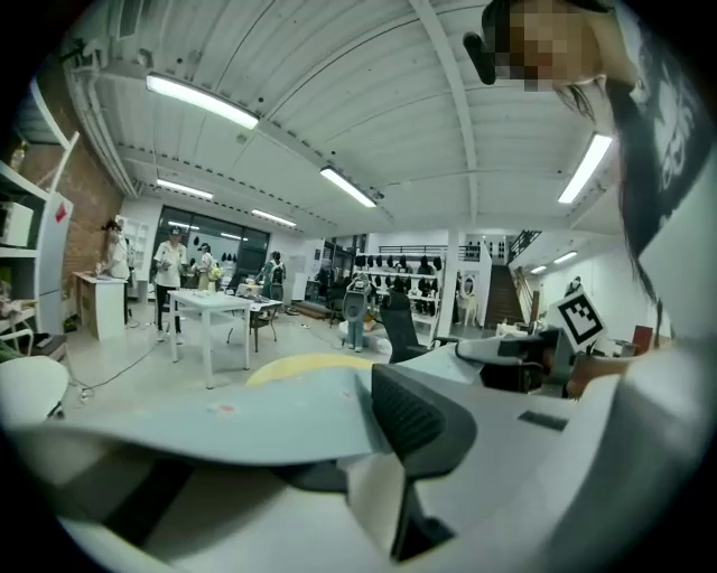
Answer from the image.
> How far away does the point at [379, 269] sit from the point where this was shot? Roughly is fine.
3.7 m
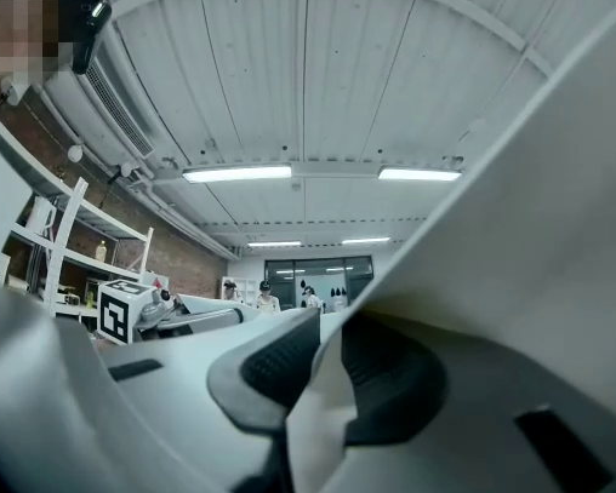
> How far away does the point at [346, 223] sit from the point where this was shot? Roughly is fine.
4.1 m
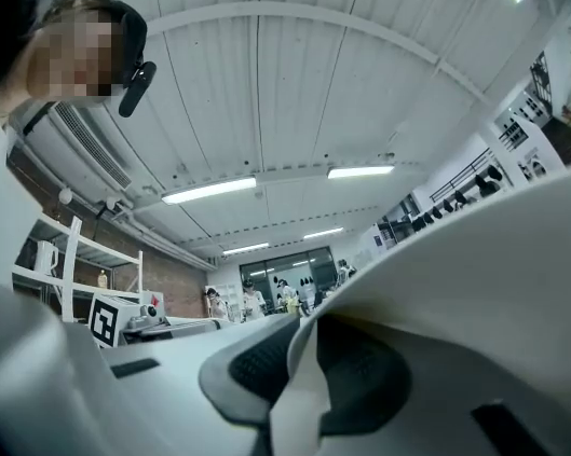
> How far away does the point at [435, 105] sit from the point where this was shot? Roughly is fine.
1.4 m
